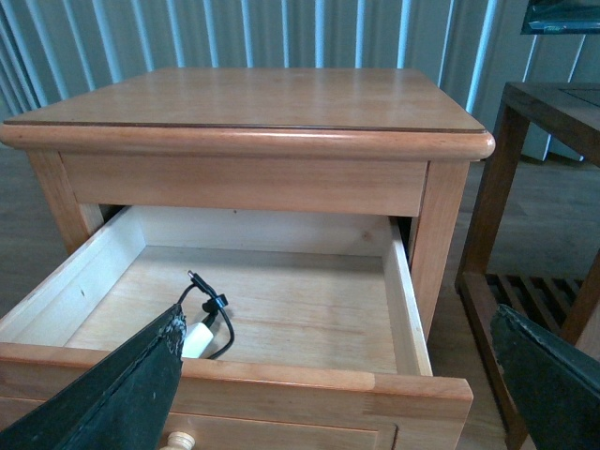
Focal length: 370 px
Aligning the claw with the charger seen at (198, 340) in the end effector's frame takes 11 cm to the left and 21 cm down.
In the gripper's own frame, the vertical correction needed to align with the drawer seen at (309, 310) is 22 cm down.
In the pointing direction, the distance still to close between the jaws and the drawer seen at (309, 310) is 24 cm.
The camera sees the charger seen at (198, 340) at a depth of 37 cm.
